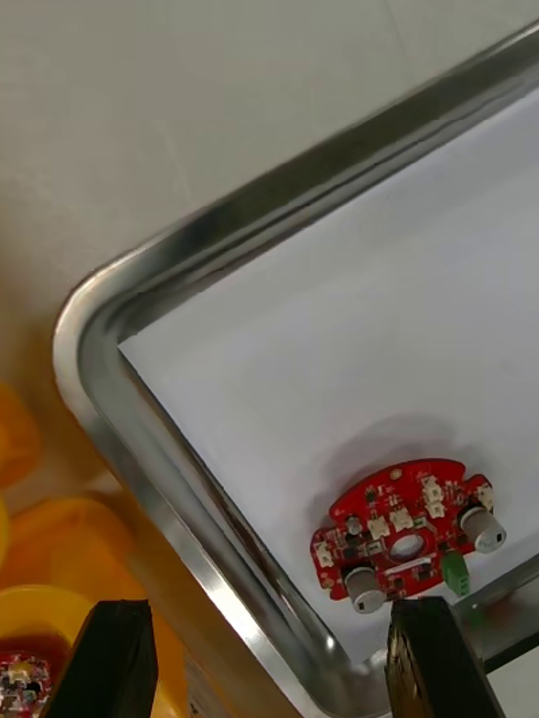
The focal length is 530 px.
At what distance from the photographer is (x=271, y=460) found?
23.8cm

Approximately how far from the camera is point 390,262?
22.0cm

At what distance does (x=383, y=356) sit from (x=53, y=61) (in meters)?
0.169

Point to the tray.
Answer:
(166,292)

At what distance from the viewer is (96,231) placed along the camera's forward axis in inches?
7.95

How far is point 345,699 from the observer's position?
0.870ft

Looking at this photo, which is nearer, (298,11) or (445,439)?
(298,11)

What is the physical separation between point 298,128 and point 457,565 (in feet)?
0.703

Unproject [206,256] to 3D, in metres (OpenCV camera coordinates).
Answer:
(-0.024, -0.040, 0.207)

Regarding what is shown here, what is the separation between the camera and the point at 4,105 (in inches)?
7.34

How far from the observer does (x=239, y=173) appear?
0.667 feet

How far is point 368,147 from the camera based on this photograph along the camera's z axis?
0.587 ft

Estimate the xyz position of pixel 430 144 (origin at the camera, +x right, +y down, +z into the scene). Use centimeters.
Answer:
(6.4, -8.5, 20.9)

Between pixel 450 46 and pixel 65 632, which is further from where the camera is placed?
pixel 450 46

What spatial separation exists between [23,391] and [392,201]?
16.8 centimetres

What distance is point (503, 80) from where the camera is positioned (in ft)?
0.591

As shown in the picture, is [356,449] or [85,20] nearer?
[85,20]

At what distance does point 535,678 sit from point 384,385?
8.67 inches
